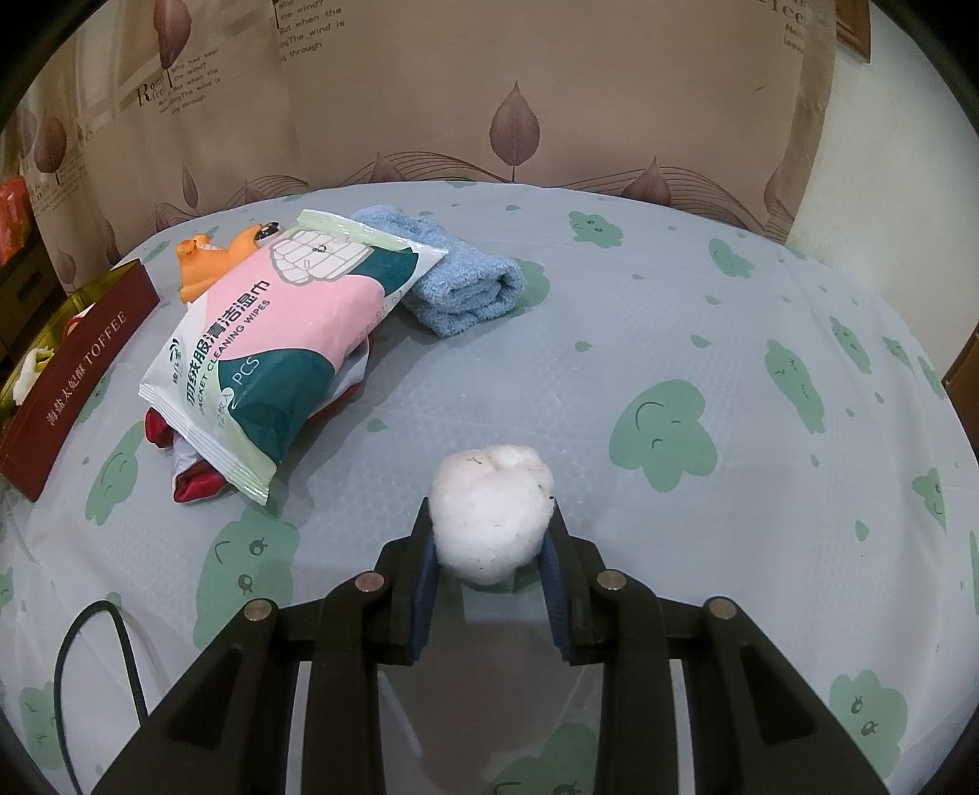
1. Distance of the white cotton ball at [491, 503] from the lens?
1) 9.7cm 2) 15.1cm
1)
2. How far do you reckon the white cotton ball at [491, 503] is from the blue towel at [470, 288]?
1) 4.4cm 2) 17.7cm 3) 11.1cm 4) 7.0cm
3)
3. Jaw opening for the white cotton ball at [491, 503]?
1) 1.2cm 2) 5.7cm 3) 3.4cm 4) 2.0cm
3)
